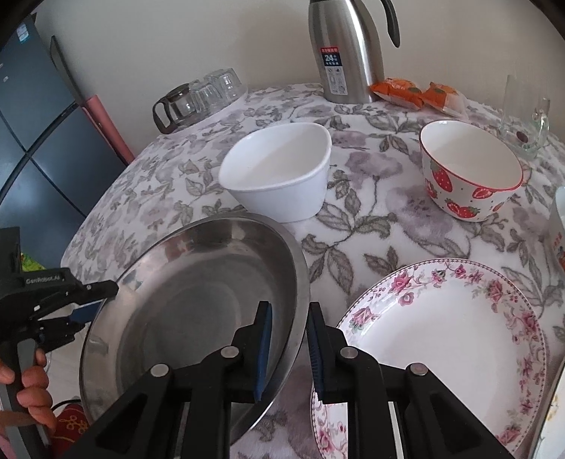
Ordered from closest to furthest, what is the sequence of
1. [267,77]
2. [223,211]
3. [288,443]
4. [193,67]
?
[288,443]
[223,211]
[267,77]
[193,67]

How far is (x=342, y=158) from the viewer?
273mm

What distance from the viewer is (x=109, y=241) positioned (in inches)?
13.34

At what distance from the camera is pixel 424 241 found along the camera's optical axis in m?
0.18

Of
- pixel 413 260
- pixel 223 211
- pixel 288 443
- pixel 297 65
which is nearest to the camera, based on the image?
pixel 288 443

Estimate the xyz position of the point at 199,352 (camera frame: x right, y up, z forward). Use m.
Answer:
(-0.066, -0.096, 0.156)

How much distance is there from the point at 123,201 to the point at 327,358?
0.51m

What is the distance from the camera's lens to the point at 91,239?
0.38 m

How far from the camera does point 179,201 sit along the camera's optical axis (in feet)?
1.06

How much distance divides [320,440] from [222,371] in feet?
0.30

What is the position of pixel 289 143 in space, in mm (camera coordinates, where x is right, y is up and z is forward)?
(8, 99, 254)

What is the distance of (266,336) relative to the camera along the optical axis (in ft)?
0.30

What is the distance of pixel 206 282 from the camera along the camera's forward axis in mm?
198

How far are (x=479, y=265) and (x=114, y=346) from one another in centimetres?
33.5

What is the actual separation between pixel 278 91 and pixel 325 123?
0.882ft

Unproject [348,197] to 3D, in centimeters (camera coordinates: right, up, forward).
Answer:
(6.9, 3.4, 23.3)

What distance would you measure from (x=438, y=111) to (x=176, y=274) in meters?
0.45

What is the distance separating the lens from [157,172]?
1.398 ft

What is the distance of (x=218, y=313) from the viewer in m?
0.17

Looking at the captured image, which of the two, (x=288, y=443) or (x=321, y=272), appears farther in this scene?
(x=321, y=272)

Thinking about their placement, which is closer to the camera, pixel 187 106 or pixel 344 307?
pixel 344 307

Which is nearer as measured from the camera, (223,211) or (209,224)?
(209,224)

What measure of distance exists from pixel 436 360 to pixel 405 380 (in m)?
0.10
